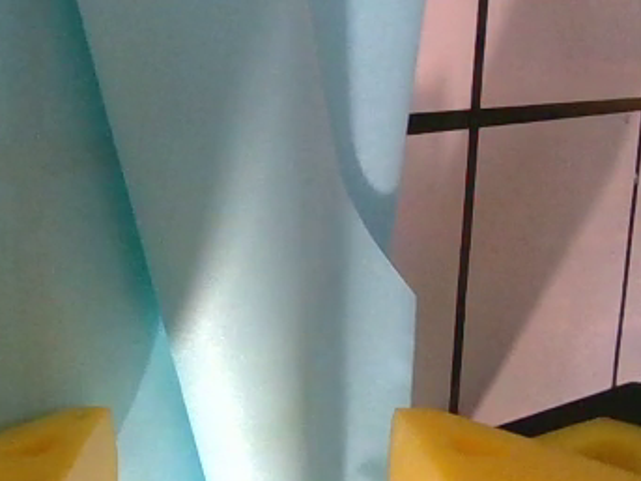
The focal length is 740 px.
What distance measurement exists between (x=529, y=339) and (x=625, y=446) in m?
0.057

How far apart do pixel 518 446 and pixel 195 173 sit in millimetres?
47

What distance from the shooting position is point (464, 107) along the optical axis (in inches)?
5.94

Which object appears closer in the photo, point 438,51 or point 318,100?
point 318,100

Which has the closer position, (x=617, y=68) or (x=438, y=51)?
(x=438, y=51)

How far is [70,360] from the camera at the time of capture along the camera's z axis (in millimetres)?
91

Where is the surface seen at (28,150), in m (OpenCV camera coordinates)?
(-0.033, -0.010, 0.081)

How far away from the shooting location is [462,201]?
0.157m

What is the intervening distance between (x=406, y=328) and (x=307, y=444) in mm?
28

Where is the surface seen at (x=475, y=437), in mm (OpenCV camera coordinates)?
(17, 21, 86)

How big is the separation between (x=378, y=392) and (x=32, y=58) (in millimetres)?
78

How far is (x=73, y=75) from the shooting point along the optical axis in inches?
3.27

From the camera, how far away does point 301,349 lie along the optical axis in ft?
0.353

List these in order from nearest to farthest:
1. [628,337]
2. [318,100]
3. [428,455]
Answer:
[428,455], [318,100], [628,337]

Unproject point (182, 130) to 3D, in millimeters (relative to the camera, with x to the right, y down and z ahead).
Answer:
(-17, -13, 87)

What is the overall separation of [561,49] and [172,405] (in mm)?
128

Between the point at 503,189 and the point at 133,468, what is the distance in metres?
0.104

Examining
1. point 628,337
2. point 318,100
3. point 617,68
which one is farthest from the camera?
point 628,337

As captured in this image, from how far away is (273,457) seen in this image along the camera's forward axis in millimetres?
109

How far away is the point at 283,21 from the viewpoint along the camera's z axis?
9.2 centimetres

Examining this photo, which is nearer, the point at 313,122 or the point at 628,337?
the point at 313,122

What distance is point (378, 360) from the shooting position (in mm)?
125

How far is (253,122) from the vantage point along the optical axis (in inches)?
3.63
